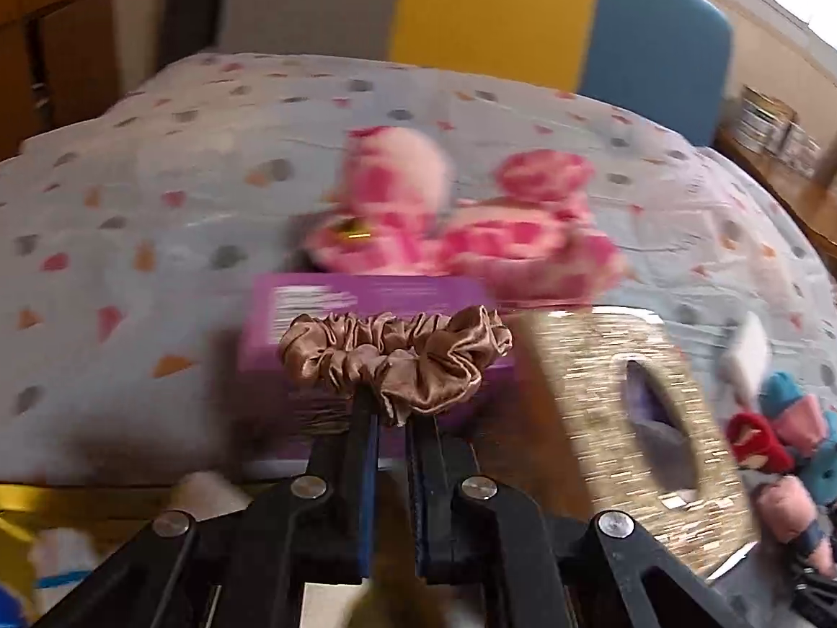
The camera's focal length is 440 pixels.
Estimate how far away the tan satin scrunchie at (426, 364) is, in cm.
12.6
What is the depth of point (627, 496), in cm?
14.9
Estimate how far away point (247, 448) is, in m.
0.249
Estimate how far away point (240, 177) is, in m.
0.447
